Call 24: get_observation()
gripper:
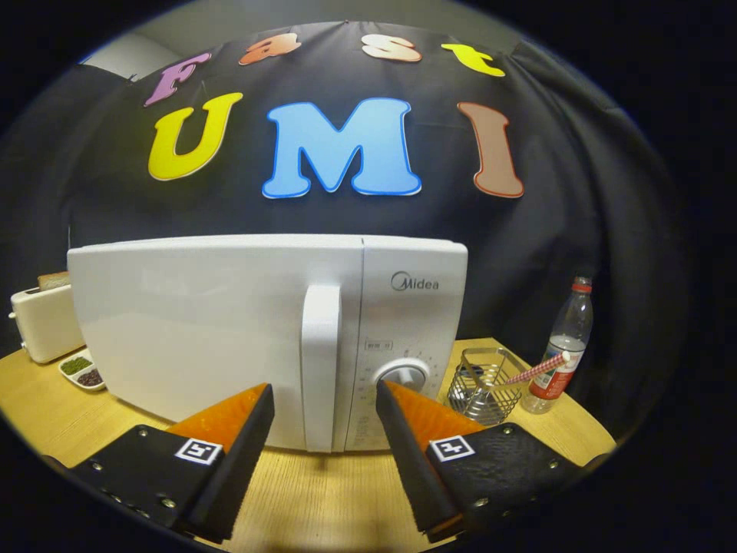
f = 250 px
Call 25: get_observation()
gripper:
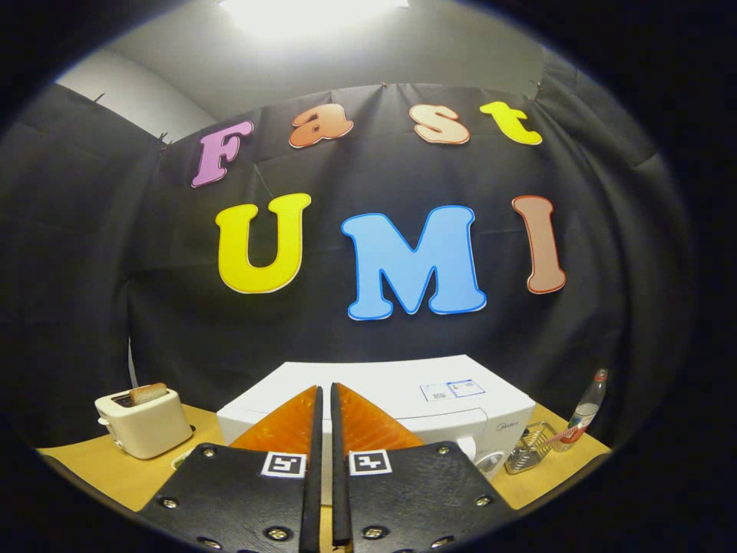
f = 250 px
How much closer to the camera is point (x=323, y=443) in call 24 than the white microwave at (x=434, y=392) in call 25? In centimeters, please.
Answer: 15.8 cm.
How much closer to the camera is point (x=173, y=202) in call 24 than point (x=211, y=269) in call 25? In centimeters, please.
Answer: 16.7 cm.
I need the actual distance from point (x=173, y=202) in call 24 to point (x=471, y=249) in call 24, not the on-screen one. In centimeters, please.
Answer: 72.3 cm.
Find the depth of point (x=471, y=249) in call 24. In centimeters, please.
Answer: 51.6 cm.
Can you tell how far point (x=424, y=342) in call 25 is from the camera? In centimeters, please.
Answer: 56.7 cm.
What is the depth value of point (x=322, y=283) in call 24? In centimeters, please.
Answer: 15.2 cm.
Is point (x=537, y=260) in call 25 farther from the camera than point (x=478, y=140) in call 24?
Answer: Yes.
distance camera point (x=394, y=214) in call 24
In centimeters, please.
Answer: 49.7 cm.
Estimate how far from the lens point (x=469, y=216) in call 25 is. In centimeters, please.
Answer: 59.2 cm.
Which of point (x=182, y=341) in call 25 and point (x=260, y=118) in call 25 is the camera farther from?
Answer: Point (x=260, y=118) in call 25.
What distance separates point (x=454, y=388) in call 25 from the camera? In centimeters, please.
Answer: 32.7 cm.
